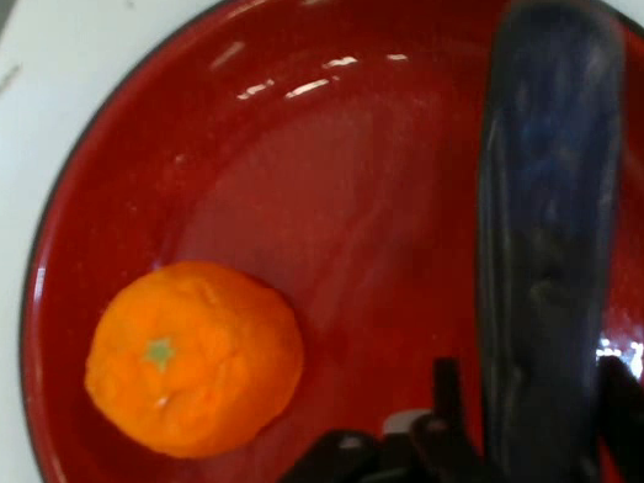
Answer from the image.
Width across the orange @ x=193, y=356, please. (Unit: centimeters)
6.9

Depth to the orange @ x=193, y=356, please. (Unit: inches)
8.5

